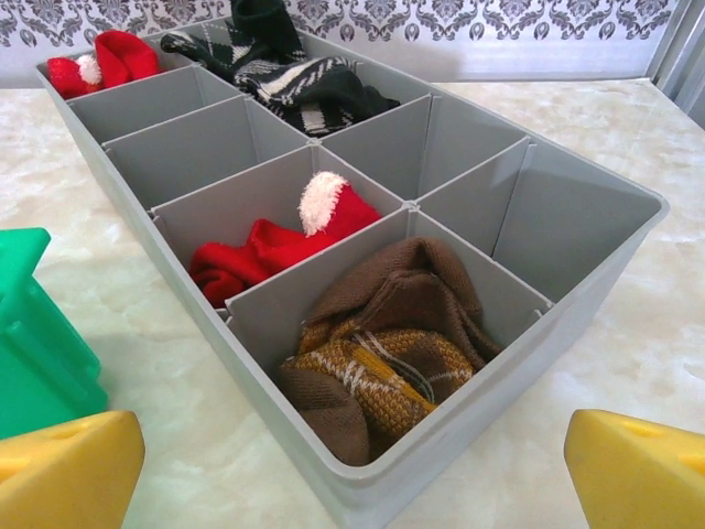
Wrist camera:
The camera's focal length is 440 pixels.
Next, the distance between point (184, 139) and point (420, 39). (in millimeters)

About 281mm, straight-line.

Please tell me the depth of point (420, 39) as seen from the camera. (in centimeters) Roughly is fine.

40cm, roughly.

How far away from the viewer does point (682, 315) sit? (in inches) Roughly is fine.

Depth: 9in.

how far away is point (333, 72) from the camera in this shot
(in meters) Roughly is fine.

I'd say 0.22m.

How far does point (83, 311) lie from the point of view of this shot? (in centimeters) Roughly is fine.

About 23cm.

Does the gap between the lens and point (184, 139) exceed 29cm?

no

